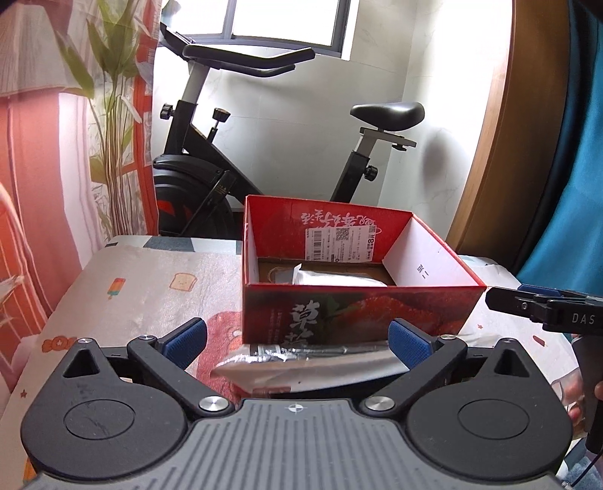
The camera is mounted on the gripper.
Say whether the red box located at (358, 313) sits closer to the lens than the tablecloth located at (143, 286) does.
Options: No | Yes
Yes
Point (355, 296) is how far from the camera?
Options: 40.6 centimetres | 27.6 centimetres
27.6 centimetres
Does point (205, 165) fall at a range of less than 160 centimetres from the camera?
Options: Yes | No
Yes
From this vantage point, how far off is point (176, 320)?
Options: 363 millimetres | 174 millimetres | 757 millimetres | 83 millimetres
363 millimetres
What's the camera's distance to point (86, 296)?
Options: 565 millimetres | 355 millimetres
355 millimetres
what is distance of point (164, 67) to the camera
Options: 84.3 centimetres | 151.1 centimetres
84.3 centimetres
